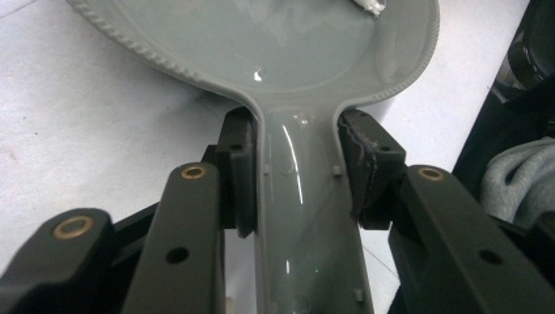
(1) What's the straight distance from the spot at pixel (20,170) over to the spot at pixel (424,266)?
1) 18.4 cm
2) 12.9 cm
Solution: 2) 12.9 cm
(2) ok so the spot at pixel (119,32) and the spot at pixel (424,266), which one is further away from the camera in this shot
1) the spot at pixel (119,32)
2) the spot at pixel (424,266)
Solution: 1) the spot at pixel (119,32)
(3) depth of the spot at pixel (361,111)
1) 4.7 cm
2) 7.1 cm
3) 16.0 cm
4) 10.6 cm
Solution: 4) 10.6 cm
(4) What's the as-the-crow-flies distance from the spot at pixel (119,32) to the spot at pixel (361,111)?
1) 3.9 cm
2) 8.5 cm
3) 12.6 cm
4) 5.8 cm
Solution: 2) 8.5 cm
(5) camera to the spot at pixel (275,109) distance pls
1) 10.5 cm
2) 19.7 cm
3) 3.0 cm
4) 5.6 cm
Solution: 1) 10.5 cm
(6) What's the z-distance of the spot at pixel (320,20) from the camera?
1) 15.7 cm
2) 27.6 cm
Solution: 1) 15.7 cm
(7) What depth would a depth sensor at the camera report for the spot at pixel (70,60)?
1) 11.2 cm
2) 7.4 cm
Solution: 1) 11.2 cm
